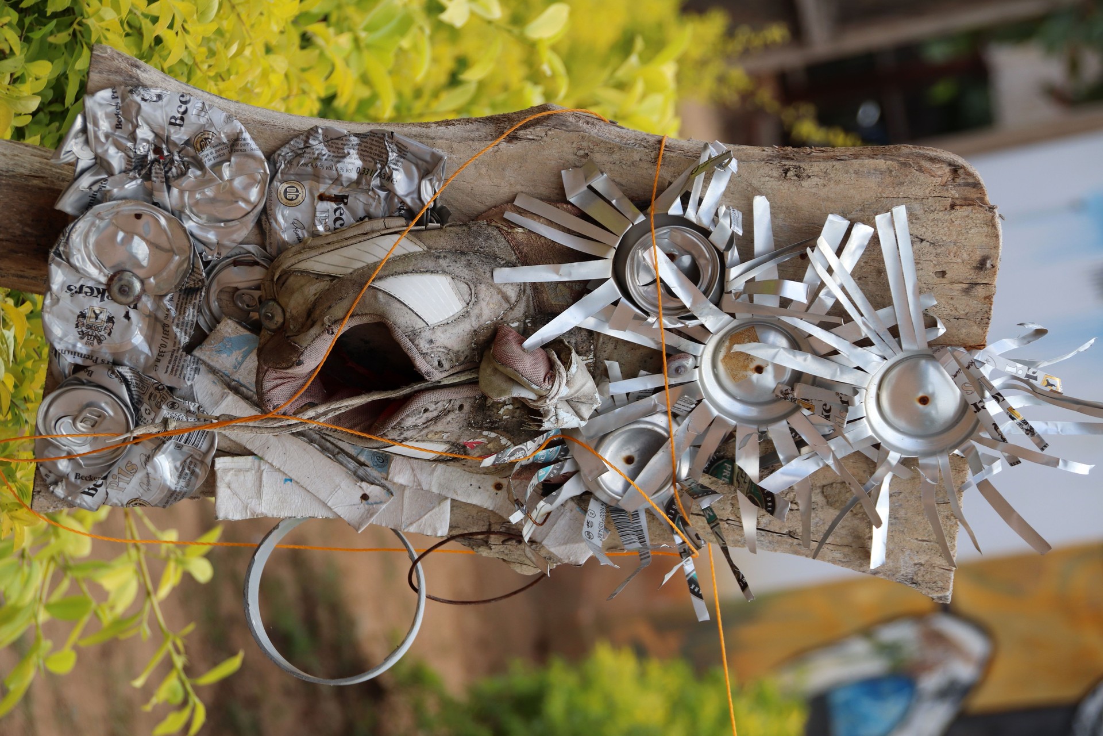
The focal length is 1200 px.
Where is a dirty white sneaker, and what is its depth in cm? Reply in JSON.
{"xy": [413, 337], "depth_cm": 61.0}
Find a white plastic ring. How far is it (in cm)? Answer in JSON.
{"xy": [261, 625], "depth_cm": 68.4}
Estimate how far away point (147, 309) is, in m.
0.661
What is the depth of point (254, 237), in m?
0.677
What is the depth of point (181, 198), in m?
0.656
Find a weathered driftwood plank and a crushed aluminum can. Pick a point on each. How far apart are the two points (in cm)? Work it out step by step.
Weathered driftwood plank: pixel (633, 163), depth ≈ 67.2 cm
Crushed aluminum can: pixel (168, 163), depth ≈ 65.7 cm
Offset in the image plane ≈ 25.5 cm
Depth offset = 67.2 - 65.7 = 1.5 cm
Straight-line distance = √(offset in the image plane² + depth offset²) = √(25.5² + 1.5²) = 25.5 cm
